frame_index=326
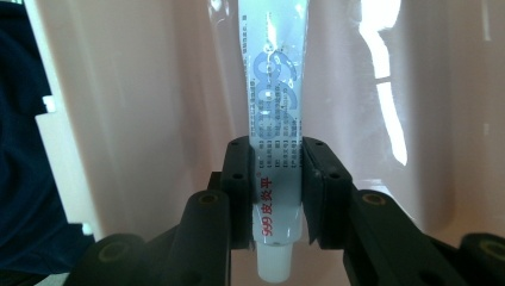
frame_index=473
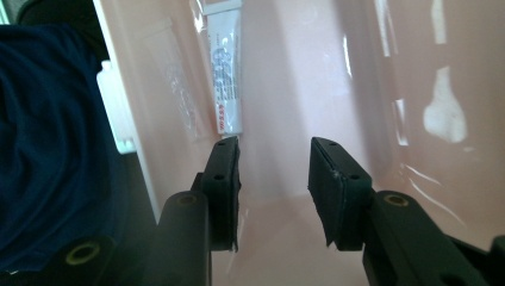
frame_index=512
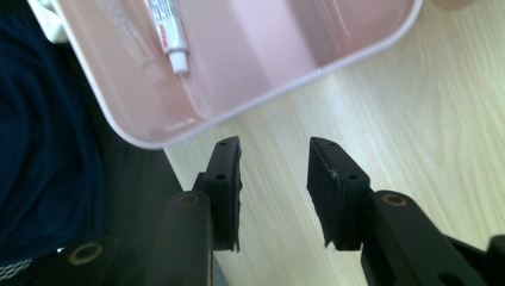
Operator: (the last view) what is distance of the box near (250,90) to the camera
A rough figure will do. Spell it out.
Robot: twenty-four centimetres
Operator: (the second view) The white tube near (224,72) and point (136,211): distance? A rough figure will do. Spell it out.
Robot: twenty-one centimetres
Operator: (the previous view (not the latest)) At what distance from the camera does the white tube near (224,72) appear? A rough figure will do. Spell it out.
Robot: twenty-two centimetres
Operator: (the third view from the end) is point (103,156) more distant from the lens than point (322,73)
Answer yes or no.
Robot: no
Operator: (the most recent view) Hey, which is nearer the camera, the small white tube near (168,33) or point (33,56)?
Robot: the small white tube near (168,33)
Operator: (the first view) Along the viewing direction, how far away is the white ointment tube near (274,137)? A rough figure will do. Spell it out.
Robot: nine centimetres
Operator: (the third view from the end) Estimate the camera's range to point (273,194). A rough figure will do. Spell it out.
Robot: ten centimetres
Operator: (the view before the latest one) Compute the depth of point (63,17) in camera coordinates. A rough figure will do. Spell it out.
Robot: forty centimetres
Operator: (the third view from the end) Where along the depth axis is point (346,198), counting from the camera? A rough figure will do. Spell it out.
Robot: eight centimetres
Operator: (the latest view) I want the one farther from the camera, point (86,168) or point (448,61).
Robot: point (86,168)
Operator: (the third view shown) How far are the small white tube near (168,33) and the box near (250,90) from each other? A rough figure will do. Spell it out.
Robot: nine centimetres
